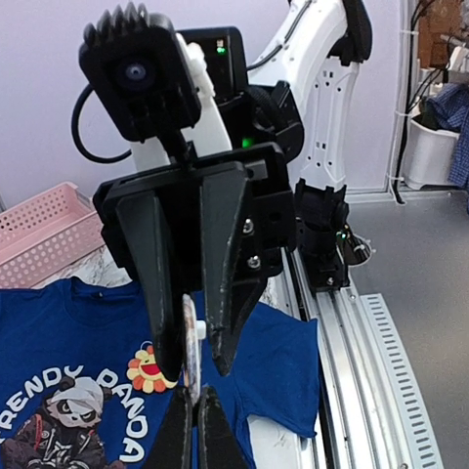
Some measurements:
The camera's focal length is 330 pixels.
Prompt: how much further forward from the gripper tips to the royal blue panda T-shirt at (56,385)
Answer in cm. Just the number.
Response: 20.7

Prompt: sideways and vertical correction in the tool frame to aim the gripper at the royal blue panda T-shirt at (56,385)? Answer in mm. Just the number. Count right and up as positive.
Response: -189, -274

